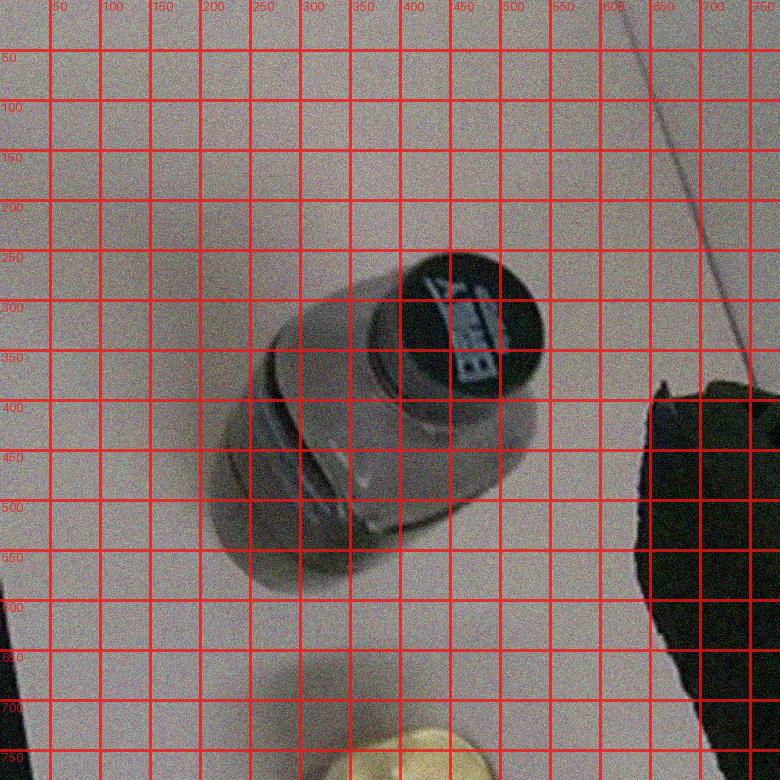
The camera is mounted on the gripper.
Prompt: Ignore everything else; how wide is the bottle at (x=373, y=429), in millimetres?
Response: 66 millimetres

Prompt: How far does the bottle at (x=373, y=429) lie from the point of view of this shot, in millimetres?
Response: 326 millimetres

